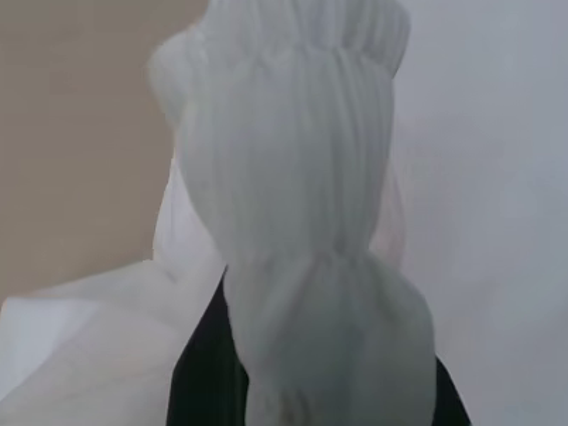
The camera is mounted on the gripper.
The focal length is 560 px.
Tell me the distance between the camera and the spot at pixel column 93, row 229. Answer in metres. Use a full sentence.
The scene depth at the spot at pixel column 93, row 229 is 0.264 meters.
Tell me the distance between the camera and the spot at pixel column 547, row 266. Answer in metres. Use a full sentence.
The scene depth at the spot at pixel column 547, row 266 is 0.225 meters.
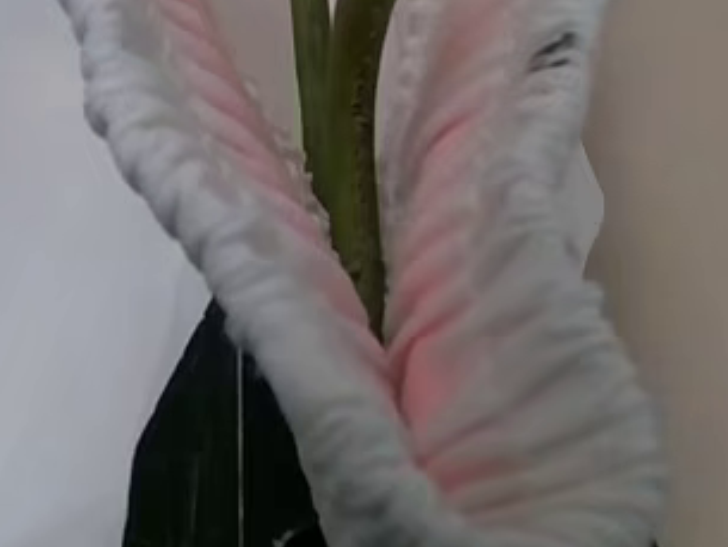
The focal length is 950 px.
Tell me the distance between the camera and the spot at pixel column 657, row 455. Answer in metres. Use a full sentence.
The scene depth at the spot at pixel column 657, row 455 is 0.074 meters.
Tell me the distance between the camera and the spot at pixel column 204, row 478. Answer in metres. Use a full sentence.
The scene depth at the spot at pixel column 204, row 478 is 0.065 meters.
